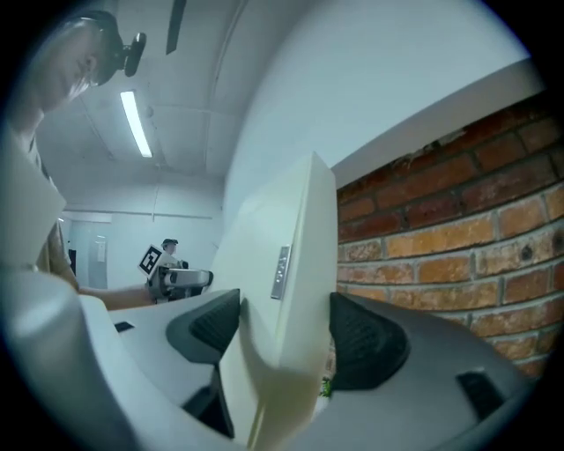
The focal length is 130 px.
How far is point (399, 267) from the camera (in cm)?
23.1
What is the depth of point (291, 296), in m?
0.074
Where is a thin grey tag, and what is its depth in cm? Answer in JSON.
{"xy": [281, 273], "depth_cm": 8.6}
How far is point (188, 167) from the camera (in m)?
2.423
